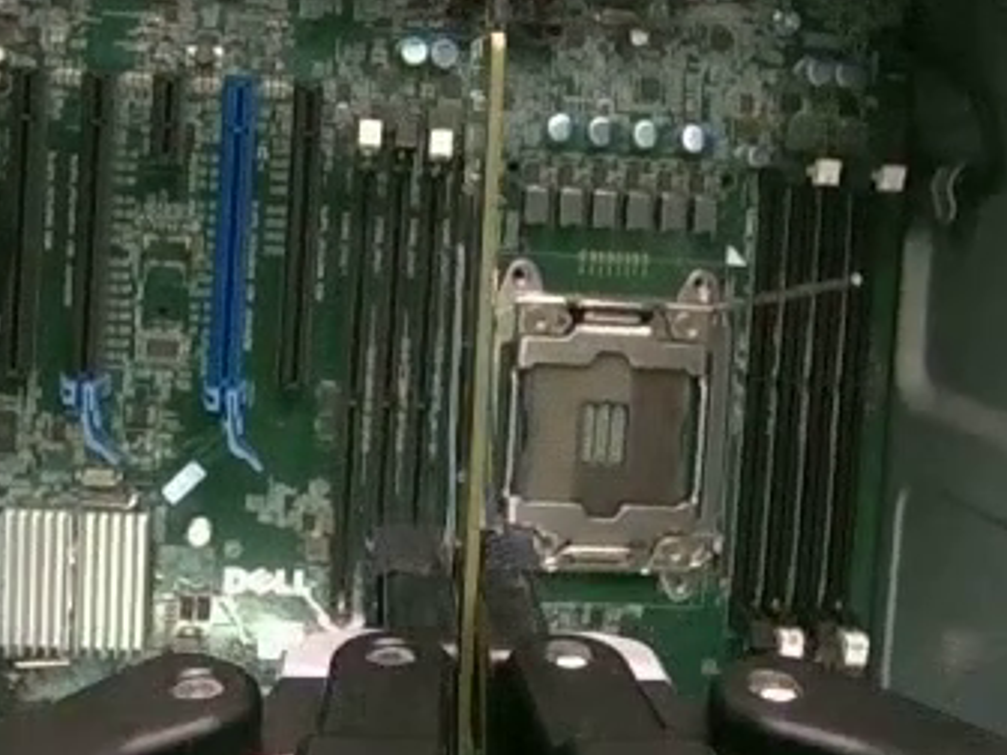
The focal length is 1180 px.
Input: If you stretched a string from the motherboard located at [274, 262] straight to the CPU socket located at [612, 381], how long would it be? Measure in centimetres. Tell me briefly.
Output: Roughly 11 cm in a straight line.
Input: Depth reading at the CPU socket located at [612, 381]? Measure in centimetres. Tell me briefly.
Output: Depth: 36 cm.
Input: Width of the CPU socket located at [612, 381] please. Measure in centimetres. Tell me briefly.
Output: I'd say 7 cm.
Input: In this picture, how far from the camera is the motherboard located at [274, 262]? Measure in centimetres. Tell me briefly.
Output: Maybe 35 cm.
